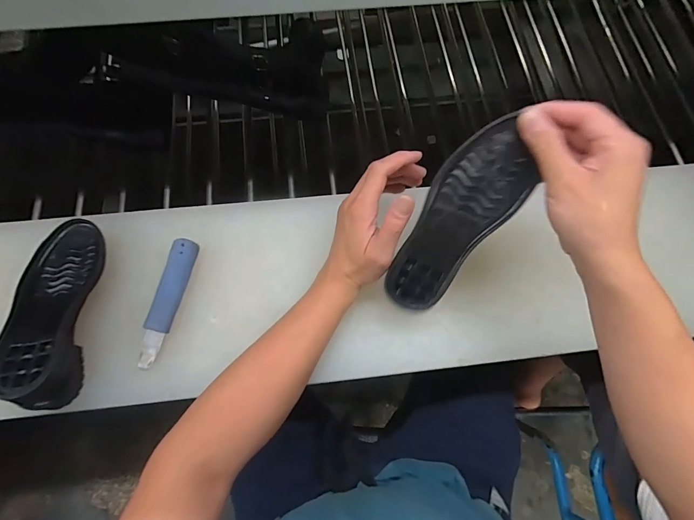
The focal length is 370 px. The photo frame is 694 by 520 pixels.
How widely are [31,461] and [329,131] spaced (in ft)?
4.916

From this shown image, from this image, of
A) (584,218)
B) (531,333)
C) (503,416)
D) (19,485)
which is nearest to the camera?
(584,218)

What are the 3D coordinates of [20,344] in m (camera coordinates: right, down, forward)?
(-0.332, 0.086, 0.371)

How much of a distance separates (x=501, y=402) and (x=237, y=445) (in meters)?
0.435

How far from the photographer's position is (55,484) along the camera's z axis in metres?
1.258

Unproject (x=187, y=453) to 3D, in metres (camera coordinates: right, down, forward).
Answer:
(-0.137, 0.167, 0.315)

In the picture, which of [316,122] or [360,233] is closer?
[360,233]

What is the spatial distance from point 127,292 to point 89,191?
0.264 metres

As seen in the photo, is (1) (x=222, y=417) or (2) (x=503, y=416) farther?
(2) (x=503, y=416)

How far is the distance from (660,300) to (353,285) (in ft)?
0.865

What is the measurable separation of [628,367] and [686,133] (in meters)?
0.578

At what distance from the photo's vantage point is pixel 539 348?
459 millimetres

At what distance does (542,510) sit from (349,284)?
44.84 inches

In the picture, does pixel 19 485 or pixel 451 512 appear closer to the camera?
pixel 451 512

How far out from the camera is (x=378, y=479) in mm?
492

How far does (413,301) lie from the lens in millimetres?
388

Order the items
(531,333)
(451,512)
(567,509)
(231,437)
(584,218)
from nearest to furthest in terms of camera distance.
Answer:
(584,218)
(231,437)
(451,512)
(531,333)
(567,509)

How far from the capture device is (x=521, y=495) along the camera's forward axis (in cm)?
110.6

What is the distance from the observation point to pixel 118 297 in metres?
0.436

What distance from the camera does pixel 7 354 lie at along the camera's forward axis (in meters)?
0.372

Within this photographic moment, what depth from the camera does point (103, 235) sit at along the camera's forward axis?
1.477 feet

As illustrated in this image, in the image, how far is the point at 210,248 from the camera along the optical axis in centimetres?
46.3

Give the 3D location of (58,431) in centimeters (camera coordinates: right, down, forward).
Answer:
(-99.3, 59.1, 125.6)
